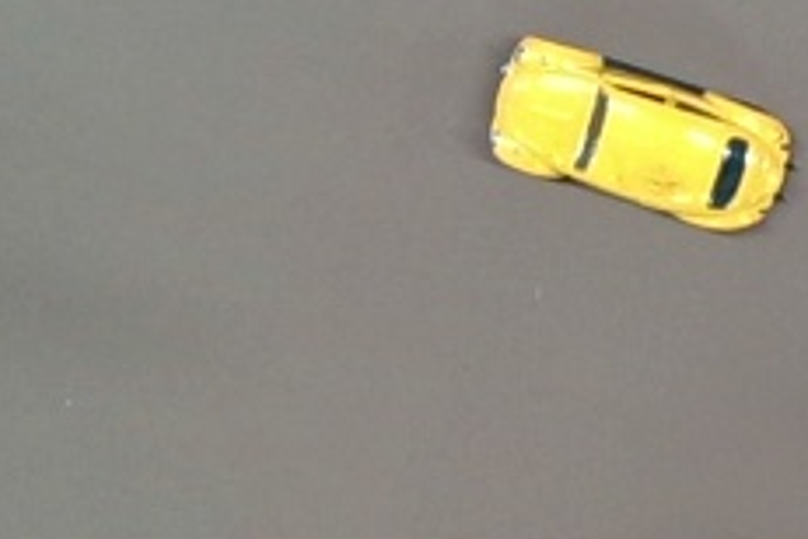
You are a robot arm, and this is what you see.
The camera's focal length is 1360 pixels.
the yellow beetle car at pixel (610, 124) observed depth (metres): 0.468
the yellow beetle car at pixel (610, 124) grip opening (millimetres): 45
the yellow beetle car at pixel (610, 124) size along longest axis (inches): 4.2
